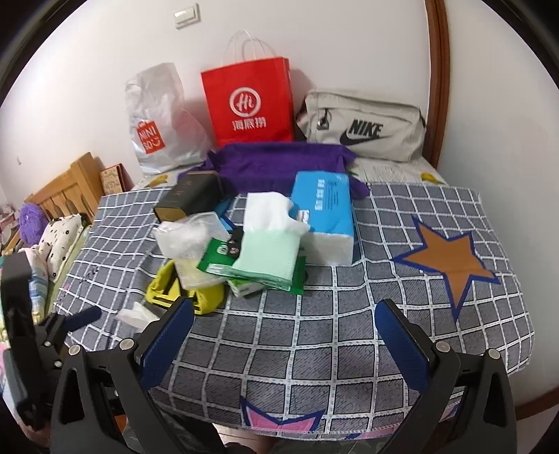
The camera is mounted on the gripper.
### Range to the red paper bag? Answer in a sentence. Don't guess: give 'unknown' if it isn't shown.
From the look of it, the red paper bag is 19.2 inches from the camera.

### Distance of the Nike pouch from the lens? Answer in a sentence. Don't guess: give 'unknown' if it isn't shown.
In camera coordinates, the Nike pouch has a depth of 18.6 inches.

